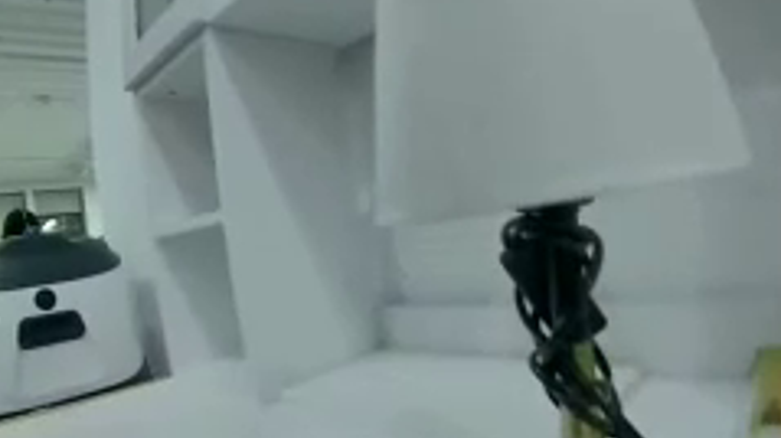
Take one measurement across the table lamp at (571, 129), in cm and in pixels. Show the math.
True size ≈ 12.2 cm
Endpoints: (379, 133), (741, 126)
Apparent size = √((741 - 379)² + (133 - 126)²) = 362 px
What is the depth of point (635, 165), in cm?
13.2
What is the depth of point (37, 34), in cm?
257.3
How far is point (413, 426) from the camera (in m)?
0.464
